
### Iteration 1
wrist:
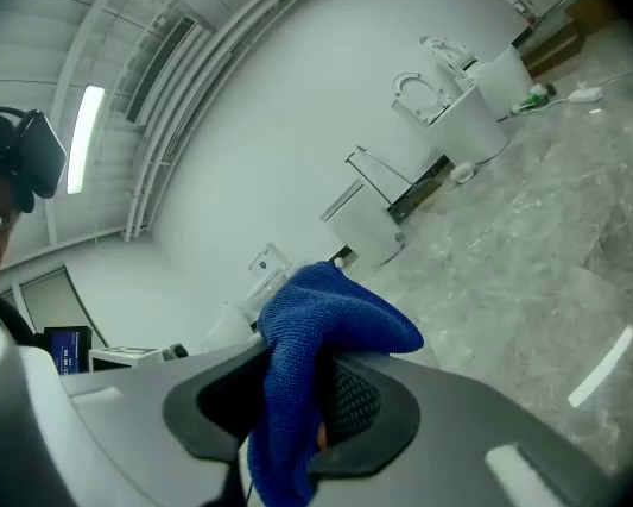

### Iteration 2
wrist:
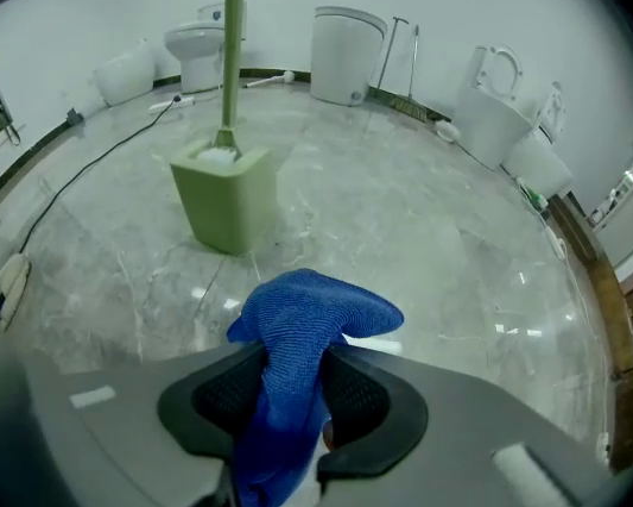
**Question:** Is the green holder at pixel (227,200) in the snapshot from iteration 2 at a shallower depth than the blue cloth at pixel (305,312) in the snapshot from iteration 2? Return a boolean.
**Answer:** False

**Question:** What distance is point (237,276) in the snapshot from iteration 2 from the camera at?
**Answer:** 20 centimeters

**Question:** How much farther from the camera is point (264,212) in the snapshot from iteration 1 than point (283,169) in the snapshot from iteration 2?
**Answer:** 154 centimeters

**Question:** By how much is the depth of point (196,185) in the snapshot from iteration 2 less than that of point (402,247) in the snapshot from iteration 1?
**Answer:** 87 centimeters

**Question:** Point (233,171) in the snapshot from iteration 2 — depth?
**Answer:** 13 centimeters

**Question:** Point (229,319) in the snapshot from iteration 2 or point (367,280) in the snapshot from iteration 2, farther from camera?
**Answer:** Point (367,280) in the snapshot from iteration 2

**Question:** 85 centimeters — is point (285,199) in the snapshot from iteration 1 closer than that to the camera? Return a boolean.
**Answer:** False

